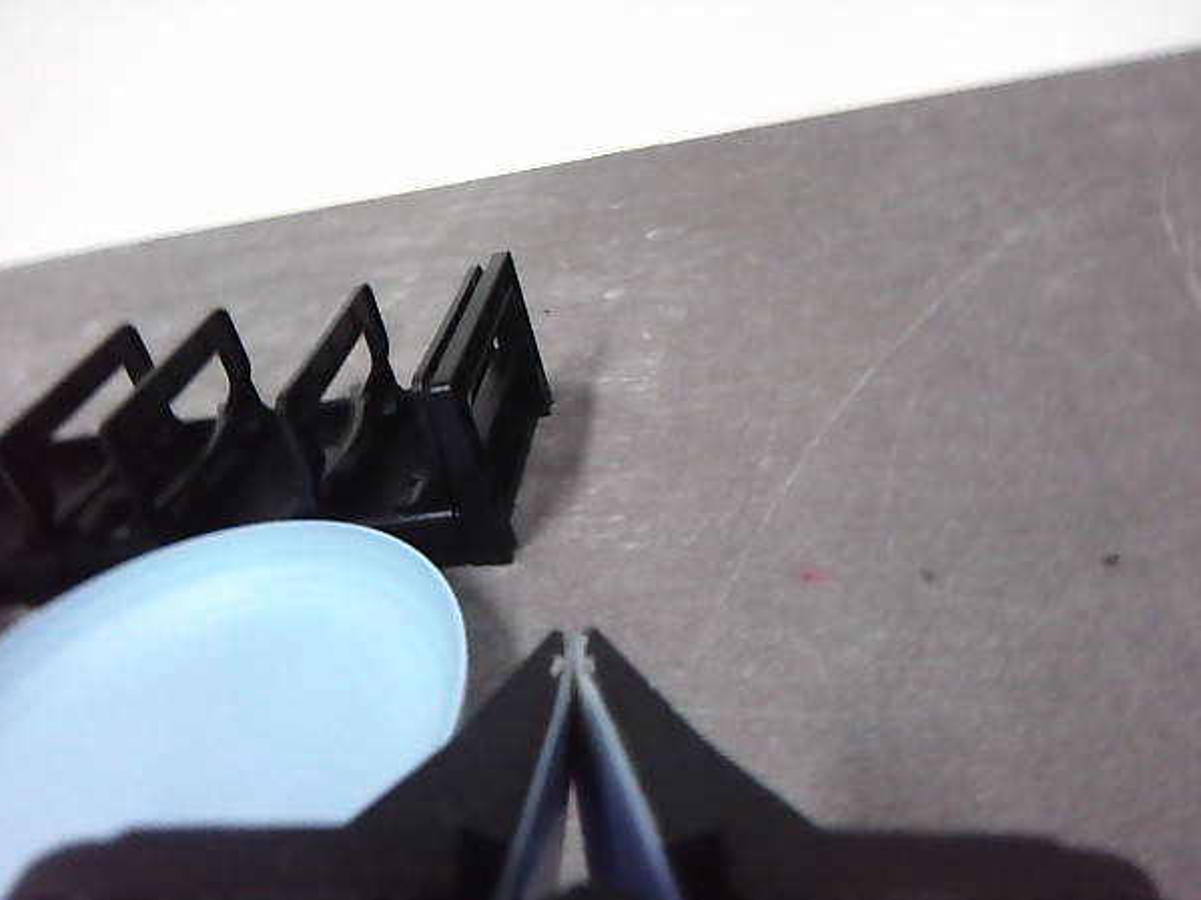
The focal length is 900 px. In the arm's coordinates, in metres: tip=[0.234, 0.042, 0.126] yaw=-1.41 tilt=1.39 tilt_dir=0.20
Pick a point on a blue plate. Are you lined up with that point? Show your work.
Blue plate: pixel (177, 692)
Going straight down, the gripper lands: below the image
Error right in the image: about -0.168 m
Error up in the image: about 0.145 m
Image right, in the arm's axes = (cos(yaw), sin(yaw)) = (cos(-1.41), sin(-1.41)) = (0.160, -0.987)
Image up, in the arm's axes = (-sin(yaw), cos(yaw)) = (0.987, 0.160)
Move = error right * image right + error up * image up = -0.168 * (0.160, -0.987) + 0.145 * (0.987, 0.160) = (0.116, 0.189) m
Goal = tip + move = (0.234, 0.042) + (0.116, 0.189) = (0.350, 0.231) m
Length of the move = sqrt(0.116^2 + 0.189^2) = 0.222 m
Lined up (within 0.02 m)? 0.222 >= 0.02, so no
